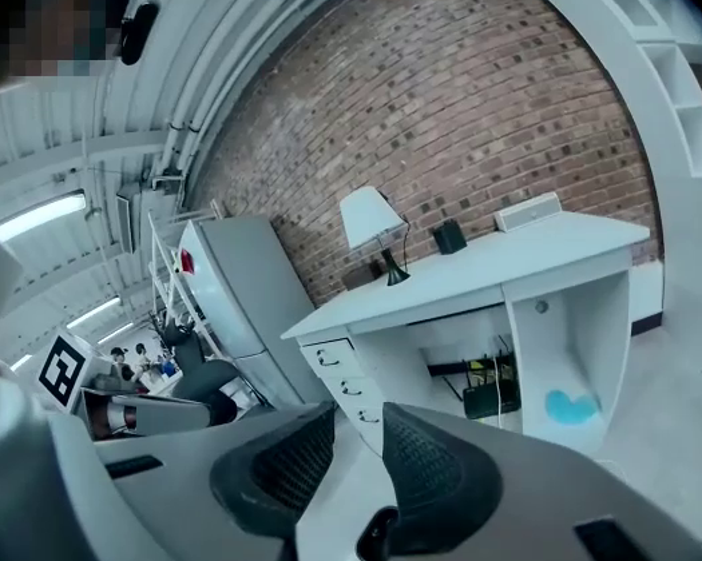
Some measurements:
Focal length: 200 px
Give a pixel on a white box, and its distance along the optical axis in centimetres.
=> (527, 211), 60.3 cm
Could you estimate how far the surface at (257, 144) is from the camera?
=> 130.8 cm
